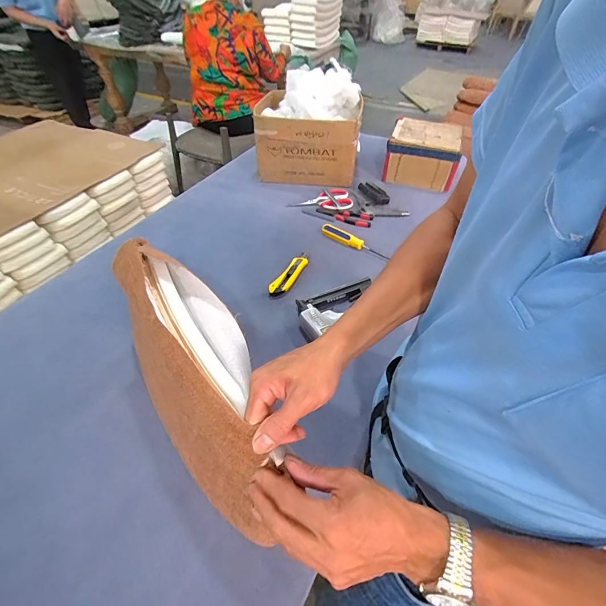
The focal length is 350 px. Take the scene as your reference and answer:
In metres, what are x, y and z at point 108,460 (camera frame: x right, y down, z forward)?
(-0.287, 0.233, 0.510)

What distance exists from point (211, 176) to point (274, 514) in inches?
41.51

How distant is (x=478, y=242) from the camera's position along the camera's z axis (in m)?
0.279

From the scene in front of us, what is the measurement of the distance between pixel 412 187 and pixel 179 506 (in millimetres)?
1012

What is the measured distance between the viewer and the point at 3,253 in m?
1.290

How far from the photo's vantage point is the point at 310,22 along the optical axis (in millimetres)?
2107

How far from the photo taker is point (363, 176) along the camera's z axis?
3.823 feet

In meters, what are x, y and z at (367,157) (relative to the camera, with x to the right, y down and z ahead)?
(0.217, -0.492, 1.168)

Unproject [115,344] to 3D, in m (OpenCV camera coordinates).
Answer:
(-0.364, 0.081, 0.670)

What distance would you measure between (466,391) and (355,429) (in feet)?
1.026

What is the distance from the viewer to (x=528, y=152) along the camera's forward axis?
228 mm

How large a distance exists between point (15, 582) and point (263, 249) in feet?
2.253

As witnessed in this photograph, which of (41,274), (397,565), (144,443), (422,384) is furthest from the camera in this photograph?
(41,274)

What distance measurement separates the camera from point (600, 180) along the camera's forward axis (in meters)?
0.173

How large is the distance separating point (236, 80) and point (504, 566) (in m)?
2.177

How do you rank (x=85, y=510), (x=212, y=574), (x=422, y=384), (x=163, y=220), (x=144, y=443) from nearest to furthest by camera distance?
(x=422, y=384) → (x=212, y=574) → (x=85, y=510) → (x=144, y=443) → (x=163, y=220)

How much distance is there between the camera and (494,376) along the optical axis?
0.245 metres

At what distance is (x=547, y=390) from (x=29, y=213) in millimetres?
1827

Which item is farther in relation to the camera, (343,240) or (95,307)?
(343,240)

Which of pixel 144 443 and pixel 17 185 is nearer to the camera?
pixel 144 443

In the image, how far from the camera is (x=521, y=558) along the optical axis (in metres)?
0.257

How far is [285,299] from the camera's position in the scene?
0.736 meters

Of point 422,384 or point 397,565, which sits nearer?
point 397,565
